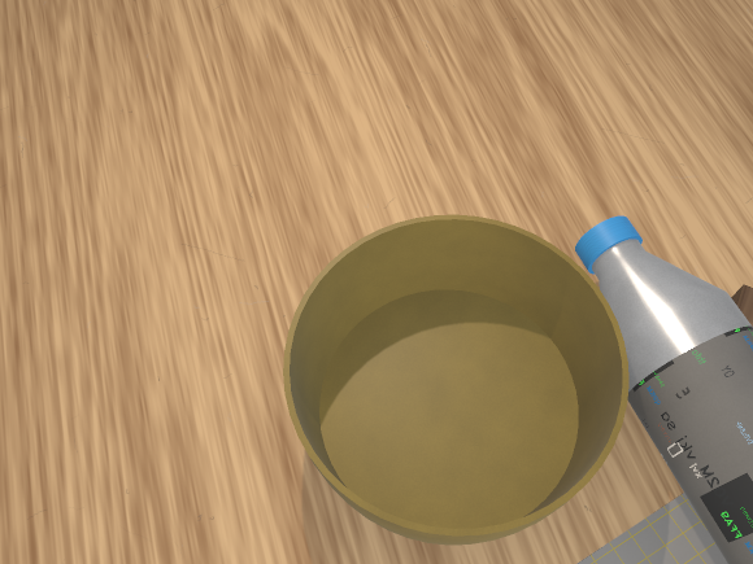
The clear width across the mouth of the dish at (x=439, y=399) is 13.7 centimeters.
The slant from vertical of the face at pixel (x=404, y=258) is 4 deg.
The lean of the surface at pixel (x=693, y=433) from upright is 35 deg.
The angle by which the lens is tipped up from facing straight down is 29 deg.
